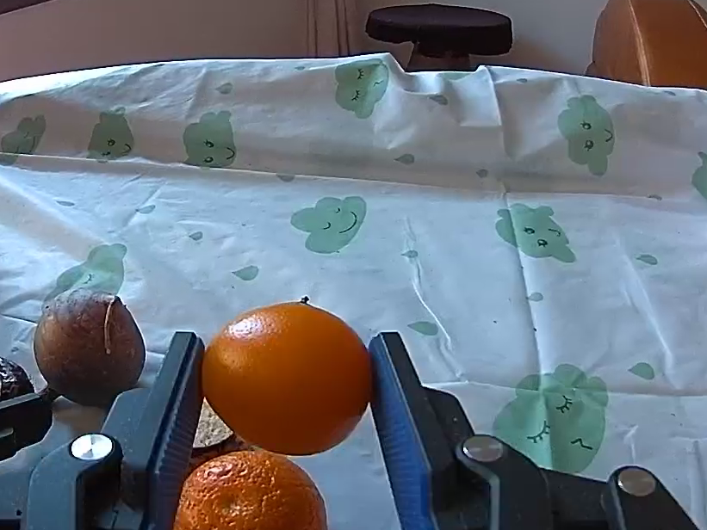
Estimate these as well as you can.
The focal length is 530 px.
How wide does the orange seen at (287, 372) measure in cm? Return JSON.
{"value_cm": 3.6}
How far from the large brown fruit seen at (91, 353) is the orange seen at (287, 372) in cm? Return JSON.
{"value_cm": 10.9}
Say the depth of the large brown fruit seen at (91, 353). Report lengths in cm. Return JSON.
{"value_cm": 18.4}
Say the depth of the orange seen at (287, 372). Report lengths in cm. Return JSON.
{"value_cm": 10.4}
